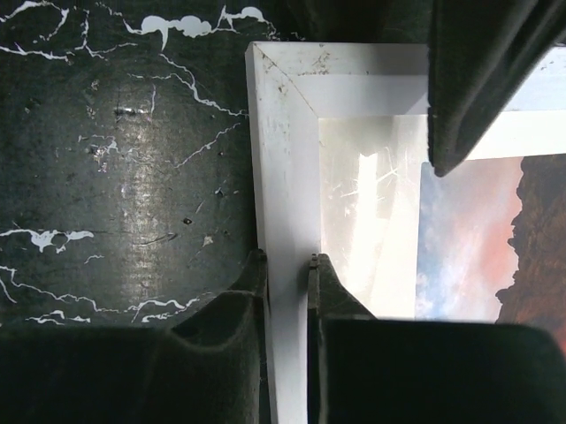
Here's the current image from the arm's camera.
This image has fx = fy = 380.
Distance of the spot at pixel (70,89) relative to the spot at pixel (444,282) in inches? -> 7.9 inches
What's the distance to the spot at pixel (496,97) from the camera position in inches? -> 4.2 inches
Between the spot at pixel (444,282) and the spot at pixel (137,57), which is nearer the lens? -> the spot at pixel (137,57)
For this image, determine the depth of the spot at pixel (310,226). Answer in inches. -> 6.1 inches
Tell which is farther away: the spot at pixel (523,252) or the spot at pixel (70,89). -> the spot at pixel (523,252)
